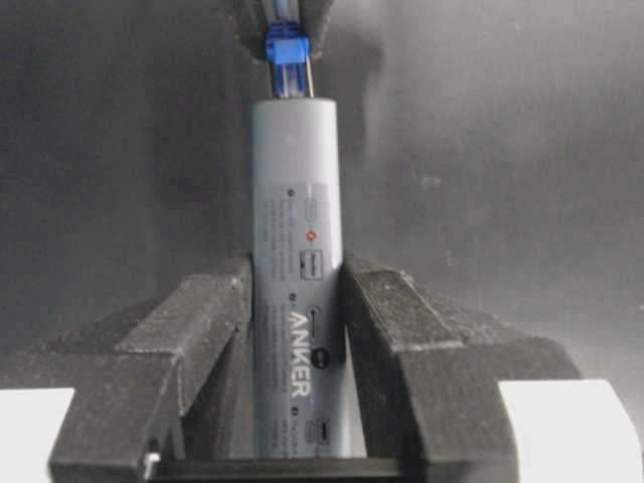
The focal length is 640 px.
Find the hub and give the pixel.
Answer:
(296, 251)

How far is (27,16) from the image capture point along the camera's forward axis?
237 millimetres

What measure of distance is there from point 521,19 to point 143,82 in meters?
0.146

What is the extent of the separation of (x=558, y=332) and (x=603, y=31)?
117mm

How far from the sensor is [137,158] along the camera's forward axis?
24.4 cm

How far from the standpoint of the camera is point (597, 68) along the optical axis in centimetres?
24.4

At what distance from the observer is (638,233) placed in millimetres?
248

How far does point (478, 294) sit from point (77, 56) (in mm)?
178

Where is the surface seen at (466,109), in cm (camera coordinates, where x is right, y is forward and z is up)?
(6.0, 24.7, 4.9)

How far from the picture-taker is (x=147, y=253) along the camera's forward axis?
24.5 centimetres

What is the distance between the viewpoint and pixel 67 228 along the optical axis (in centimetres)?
24.5

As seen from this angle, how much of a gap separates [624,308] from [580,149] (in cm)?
6.4

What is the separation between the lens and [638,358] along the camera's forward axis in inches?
9.77

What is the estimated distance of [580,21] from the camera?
0.243m

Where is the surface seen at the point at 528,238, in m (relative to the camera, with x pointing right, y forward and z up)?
(0.085, 0.249, -0.001)
